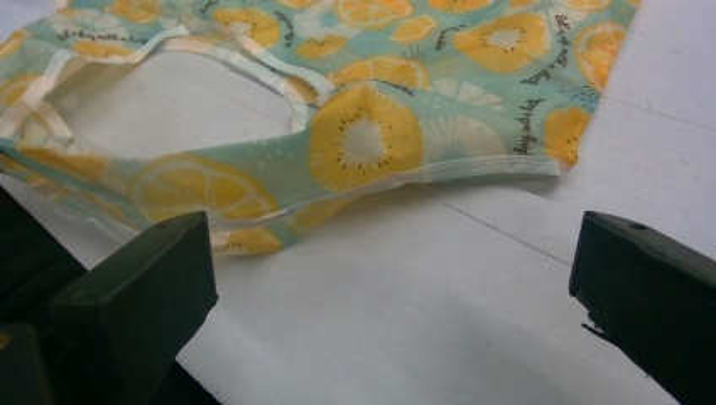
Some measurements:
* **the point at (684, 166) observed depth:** 6.0 in.
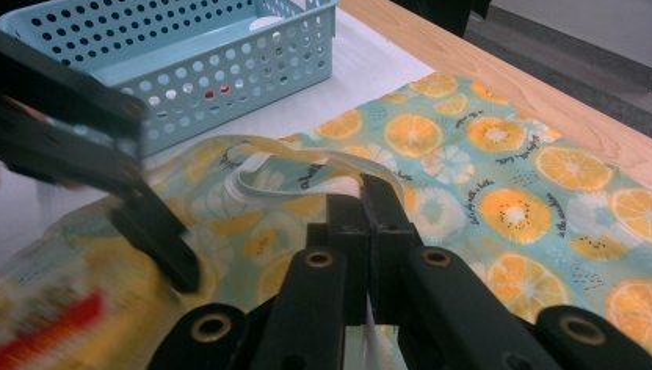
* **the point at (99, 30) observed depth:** 15.6 in.
